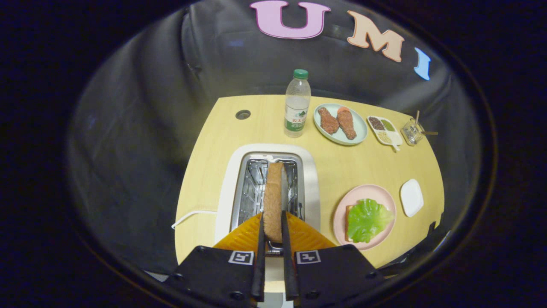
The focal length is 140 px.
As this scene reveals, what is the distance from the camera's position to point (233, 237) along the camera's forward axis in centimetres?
9.2

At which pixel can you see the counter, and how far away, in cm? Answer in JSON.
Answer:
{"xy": [239, 128], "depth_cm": 46.1}

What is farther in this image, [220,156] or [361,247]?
[220,156]

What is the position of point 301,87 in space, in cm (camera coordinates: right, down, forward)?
(5.4, -19.1, 28.2)

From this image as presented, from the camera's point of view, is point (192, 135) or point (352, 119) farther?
point (192, 135)

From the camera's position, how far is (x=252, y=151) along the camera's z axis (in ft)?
0.665

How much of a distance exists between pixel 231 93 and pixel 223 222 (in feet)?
2.458

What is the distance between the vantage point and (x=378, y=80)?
499 millimetres

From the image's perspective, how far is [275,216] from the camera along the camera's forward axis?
11.8 centimetres

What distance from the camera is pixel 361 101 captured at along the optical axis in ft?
2.185

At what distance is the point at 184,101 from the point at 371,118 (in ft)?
2.871

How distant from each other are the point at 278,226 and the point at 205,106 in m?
0.817

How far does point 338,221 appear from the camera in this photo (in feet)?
0.897

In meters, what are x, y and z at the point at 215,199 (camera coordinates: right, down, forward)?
(-0.157, 0.117, 0.319)

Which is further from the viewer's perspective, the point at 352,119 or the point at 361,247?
the point at 352,119

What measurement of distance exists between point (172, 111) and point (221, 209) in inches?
24.39

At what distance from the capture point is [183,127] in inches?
22.02

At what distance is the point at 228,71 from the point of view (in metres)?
0.539
